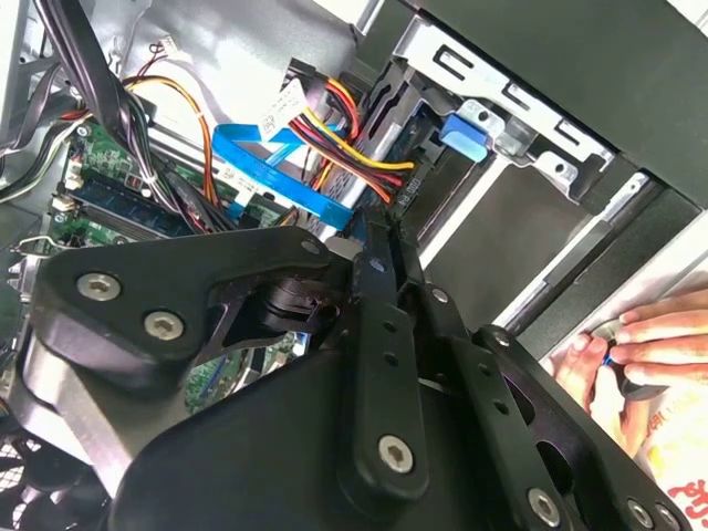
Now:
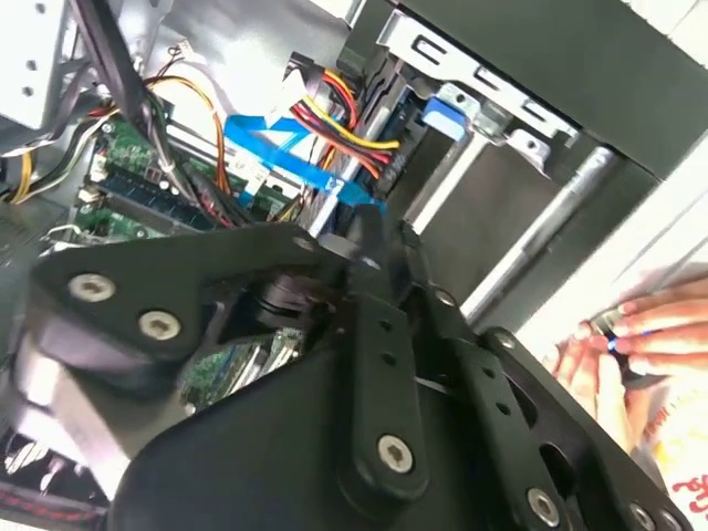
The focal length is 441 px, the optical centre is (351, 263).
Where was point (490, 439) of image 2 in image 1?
on the gripper
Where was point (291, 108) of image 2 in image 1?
[290, 123]
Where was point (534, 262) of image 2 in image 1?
[558, 294]
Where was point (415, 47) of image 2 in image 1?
[437, 59]
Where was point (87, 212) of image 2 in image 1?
[62, 221]
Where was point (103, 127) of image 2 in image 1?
[78, 130]
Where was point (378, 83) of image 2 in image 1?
[383, 90]
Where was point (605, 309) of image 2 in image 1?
[606, 319]
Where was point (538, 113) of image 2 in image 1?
[572, 135]
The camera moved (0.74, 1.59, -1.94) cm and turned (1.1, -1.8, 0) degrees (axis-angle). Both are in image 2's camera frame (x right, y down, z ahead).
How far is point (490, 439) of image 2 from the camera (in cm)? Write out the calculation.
Match in image 1: it moves with the camera, so can't triangulate
Estimated depth ≈ 7.3 cm
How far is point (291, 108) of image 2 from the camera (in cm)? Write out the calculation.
Match in image 1: (290, 123)
Lens distortion: small
Without the rotation = (290, 123) rotated by (-1.1, 1.8, 0) degrees = (304, 133)
Disparity in y = 133 - 108 = 25 px
Pixels from centre = 133 - 263 = -130 px
Depth = (focal length * move down - pixels from centre * move ahead) / disparity = (441 * 1.59 - (-130) * (-1.94)) / 25 = (701.19 - 252.2) / 25 = 448.99 / 25 = 18.0 cm
